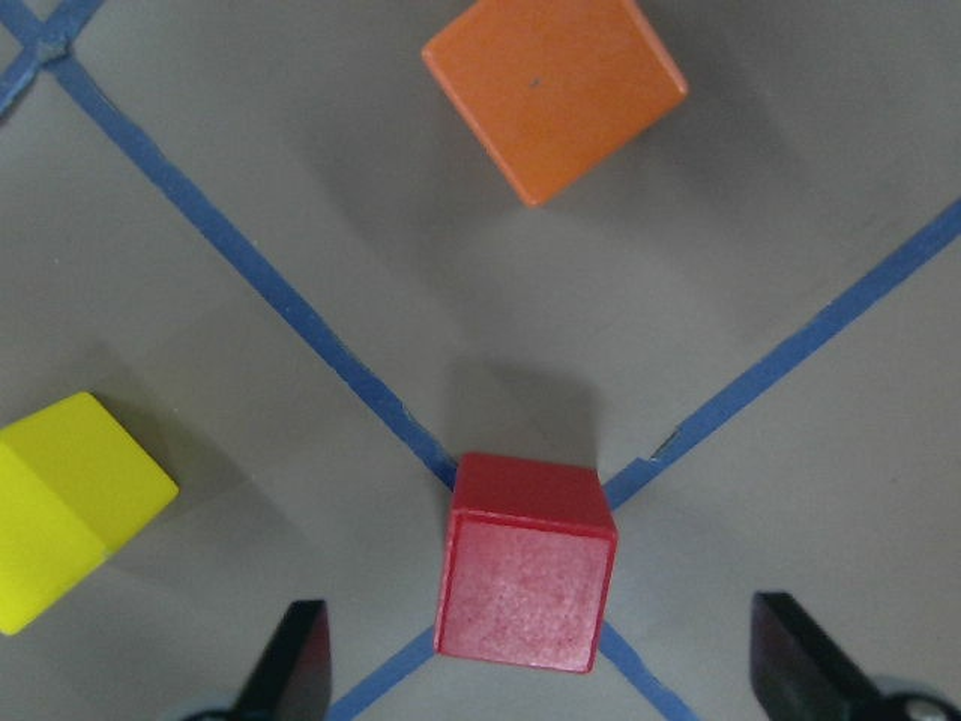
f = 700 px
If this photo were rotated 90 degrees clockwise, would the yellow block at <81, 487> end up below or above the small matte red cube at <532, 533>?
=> Above.
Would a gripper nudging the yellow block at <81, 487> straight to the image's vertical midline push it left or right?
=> Right.
